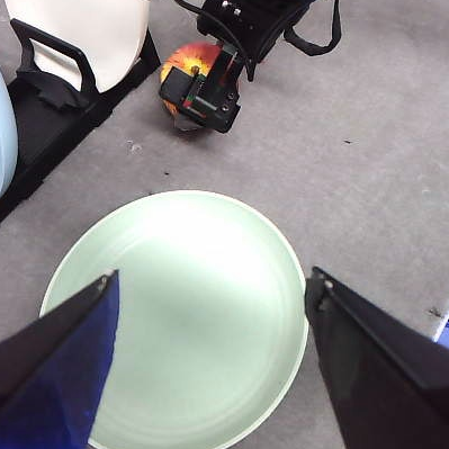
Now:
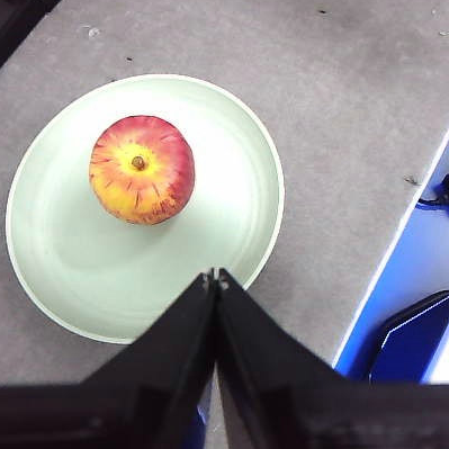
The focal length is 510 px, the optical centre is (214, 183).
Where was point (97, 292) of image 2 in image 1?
[118, 404]
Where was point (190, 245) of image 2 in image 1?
[214, 362]
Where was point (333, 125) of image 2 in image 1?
[357, 250]
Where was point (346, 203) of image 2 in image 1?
hidden
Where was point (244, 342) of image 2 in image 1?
on the gripper
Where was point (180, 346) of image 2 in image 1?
on the gripper
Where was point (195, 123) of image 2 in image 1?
[224, 238]
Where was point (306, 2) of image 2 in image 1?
[333, 132]
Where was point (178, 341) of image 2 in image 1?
on the gripper
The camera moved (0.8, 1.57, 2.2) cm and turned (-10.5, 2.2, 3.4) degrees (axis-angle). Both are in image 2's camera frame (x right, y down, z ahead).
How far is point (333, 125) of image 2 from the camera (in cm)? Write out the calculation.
In image 1: (357, 250)
Lens distortion: small
With the camera's turn undone = (357, 250) rotated by (10.5, -2.2, -3.4) degrees = (336, 148)
Parallax in y = 148 - 125 = 23 px
Pixels from centre = 148 - 183 = -35 px
Depth = (focal length * move down - pixels from centre * move ahead) / parallax = (510 * 1.57 - (-35) * 2.2) / 23 = (800.7 - (-77)) / 23 = 877.7 / 23 = 38.2 cm
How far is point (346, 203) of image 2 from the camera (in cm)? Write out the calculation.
In image 1: hidden, so can't triangulate
Depth by eye ~ 35.6 cm
